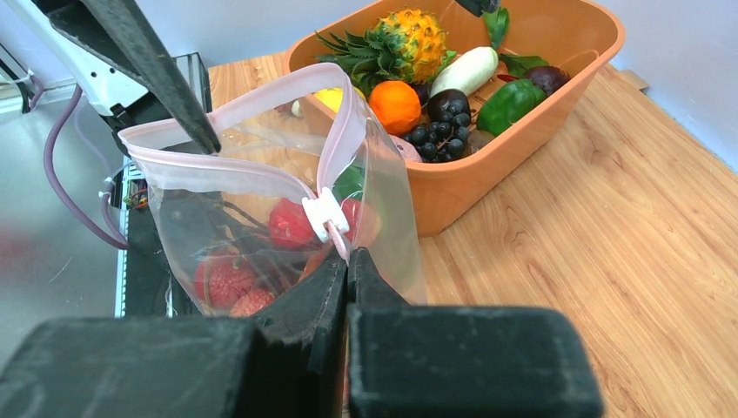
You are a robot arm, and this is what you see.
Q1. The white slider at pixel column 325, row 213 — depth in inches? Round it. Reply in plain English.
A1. About 5 in.

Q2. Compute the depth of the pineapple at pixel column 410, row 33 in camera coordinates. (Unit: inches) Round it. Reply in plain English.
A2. 18 in or so.

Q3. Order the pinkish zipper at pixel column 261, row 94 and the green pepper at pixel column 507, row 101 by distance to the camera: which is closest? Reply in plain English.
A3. The pinkish zipper is in front.

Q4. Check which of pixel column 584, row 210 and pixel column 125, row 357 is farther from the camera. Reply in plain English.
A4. Pixel column 584, row 210 is further.

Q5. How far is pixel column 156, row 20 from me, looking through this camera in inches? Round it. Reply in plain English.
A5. It's roughly 27 in from the lens.

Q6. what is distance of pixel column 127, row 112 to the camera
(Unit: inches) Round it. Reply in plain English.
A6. About 17 in from the camera.

